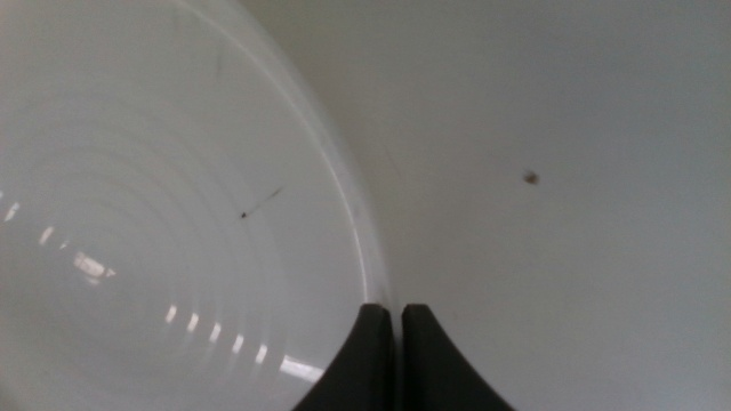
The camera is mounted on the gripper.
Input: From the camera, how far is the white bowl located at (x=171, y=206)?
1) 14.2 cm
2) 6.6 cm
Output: 1
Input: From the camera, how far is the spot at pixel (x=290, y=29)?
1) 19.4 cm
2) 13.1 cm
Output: 2
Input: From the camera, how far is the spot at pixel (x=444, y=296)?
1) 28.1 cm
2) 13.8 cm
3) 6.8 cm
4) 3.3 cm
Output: 2
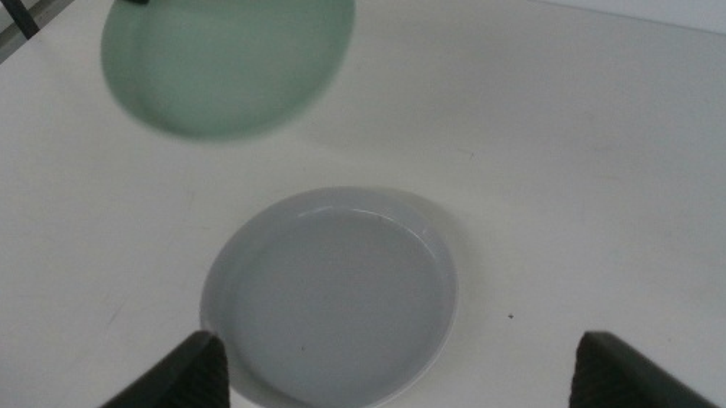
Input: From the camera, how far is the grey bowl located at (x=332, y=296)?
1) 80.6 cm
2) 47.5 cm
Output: 2
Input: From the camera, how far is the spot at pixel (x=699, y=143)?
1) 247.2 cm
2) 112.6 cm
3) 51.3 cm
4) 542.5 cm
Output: 3
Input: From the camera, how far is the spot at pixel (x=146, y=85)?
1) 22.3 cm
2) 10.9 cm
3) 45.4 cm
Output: 3
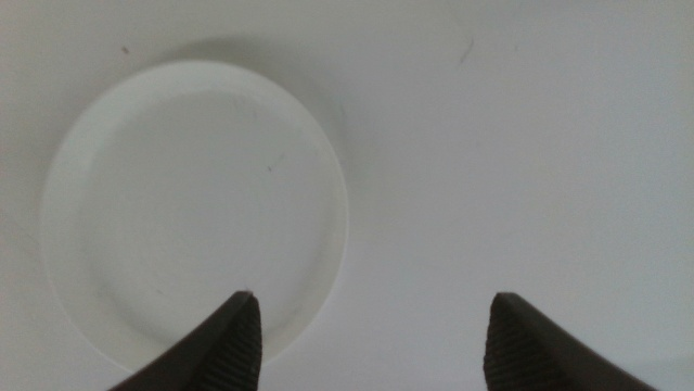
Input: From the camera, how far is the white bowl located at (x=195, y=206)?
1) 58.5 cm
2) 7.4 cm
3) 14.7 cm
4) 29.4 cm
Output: 4
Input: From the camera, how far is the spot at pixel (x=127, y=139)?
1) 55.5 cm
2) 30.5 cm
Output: 2
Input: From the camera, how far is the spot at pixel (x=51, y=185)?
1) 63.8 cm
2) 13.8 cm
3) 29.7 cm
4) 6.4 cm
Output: 3
